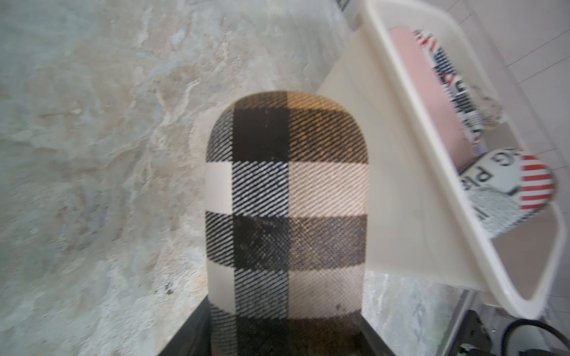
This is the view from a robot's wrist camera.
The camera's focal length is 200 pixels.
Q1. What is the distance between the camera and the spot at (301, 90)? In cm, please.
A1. 36.8 cm

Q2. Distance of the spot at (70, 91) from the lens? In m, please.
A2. 0.217 m

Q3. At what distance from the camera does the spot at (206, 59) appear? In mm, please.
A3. 299 mm

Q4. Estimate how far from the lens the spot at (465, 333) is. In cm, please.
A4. 35.8 cm

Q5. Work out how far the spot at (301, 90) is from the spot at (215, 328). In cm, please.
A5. 37.6 cm

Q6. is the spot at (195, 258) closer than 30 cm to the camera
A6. yes

